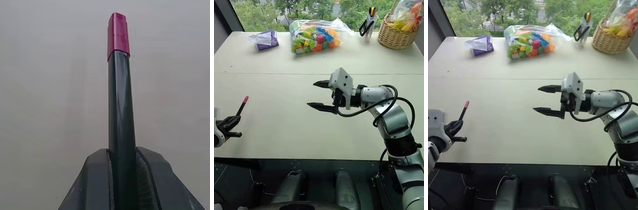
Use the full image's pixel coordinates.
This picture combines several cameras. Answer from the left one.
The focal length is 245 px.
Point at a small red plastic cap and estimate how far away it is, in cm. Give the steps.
Position in the image: (118, 35)
Opposite edges: (107, 36), (128, 36)
Size in pixels = 128 - 107 = 21 px
True size: about 1.0 cm
Depth = focal length * true size / size in pixels = 245 * 1.0 / 21 = 11.7 cm
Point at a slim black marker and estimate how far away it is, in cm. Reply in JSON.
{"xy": [122, 136], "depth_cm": 9.4}
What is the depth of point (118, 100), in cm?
10.2
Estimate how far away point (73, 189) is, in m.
0.072
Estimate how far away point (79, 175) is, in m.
0.076
